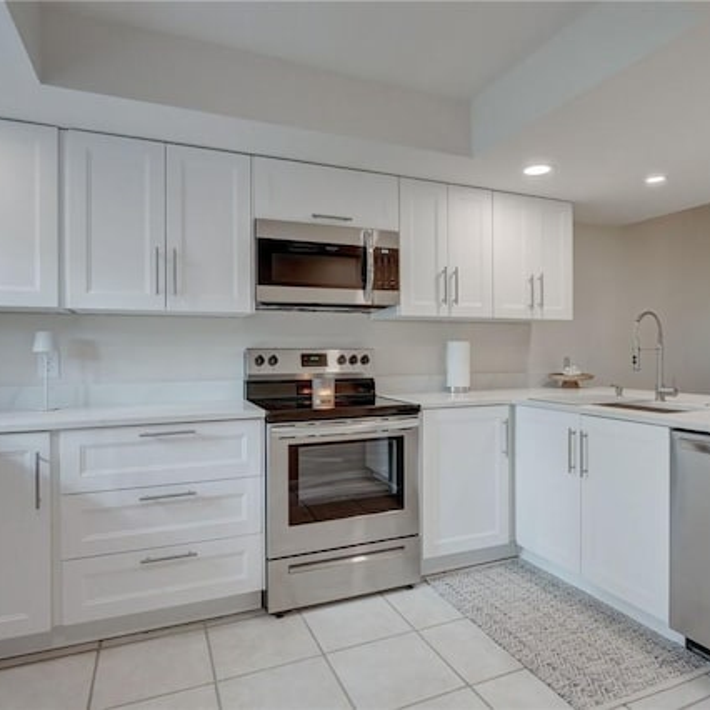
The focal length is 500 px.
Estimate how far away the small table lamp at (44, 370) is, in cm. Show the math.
Edges: (42, 330), (42, 409)
True size ≈ 35.6 cm
Size in the image = 409 - 330 = 79 px
Depth = focal length * true size / size in the image = 500 * 35.6 / 79 = 225.3 cm
